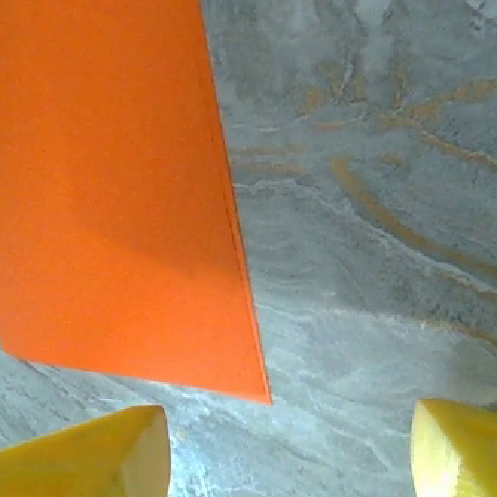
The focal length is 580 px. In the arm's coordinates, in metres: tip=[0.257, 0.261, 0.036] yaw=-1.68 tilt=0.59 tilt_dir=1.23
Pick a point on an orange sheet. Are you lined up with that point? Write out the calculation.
Orange sheet: pixel (64, 52)
Spot straight below the gripper: (351, 368)
Error right in the image ≈ -0.068 m
Error up in the image ≈ 0.057 m
Image right, in the arm's axes = (cos(yaw), sin(yaw)) = (cos(-1.68), sin(-1.68)) = (-0.109, -0.994)
Image up, in the arm's axes = (-sin(yaw), cos(yaw)) = (0.994, -0.109)
Move = error right × image right + error up × image up = -0.068 × (-0.109, -0.994) + 0.057 × (0.994, -0.109) = (0.064, 0.061) m
Target = tip + move = (0.257, 0.261) + (0.064, 0.061) = (0.321, 0.322) m
Length of the move = √(0.064² + 0.061²) = 0.088 m
Lined up (within 0.02 m)? 0.088 ≥ 0.02, so no
